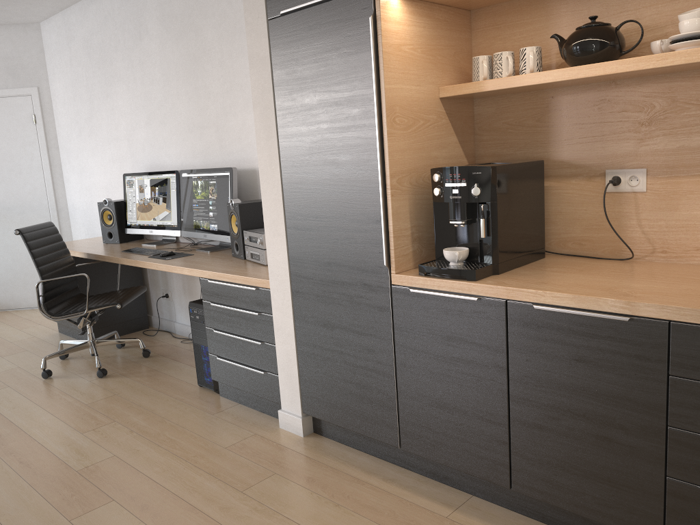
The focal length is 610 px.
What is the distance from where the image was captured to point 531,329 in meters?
1.97

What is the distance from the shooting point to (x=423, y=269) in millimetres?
2256

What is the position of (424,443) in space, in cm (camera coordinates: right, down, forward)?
(29, 71, 238)

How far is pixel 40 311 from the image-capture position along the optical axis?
3.86m

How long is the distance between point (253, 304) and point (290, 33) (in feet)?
4.23

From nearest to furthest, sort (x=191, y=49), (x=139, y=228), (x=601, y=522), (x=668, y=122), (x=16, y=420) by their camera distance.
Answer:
(x=601, y=522)
(x=668, y=122)
(x=16, y=420)
(x=191, y=49)
(x=139, y=228)

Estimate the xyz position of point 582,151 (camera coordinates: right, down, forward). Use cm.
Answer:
(90, -43, 234)

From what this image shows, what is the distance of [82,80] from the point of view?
17.1ft

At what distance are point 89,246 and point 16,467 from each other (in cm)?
222

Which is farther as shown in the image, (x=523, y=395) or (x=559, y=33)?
(x=559, y=33)

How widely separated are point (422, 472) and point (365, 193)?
1160 millimetres

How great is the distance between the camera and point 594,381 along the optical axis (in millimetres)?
1848

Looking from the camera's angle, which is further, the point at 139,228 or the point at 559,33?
the point at 139,228

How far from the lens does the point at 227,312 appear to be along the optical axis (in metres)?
3.19

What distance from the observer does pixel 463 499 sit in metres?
2.30

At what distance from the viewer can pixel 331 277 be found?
259 cm

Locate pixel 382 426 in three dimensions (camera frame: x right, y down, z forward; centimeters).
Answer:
(14, 68, 253)

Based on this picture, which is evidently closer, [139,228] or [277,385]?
[277,385]

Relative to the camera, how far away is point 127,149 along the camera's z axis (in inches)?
192

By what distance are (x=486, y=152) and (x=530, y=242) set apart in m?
0.50

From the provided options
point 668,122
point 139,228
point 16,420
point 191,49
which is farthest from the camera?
point 139,228

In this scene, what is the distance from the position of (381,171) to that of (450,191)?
27 cm

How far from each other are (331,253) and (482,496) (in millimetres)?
1123
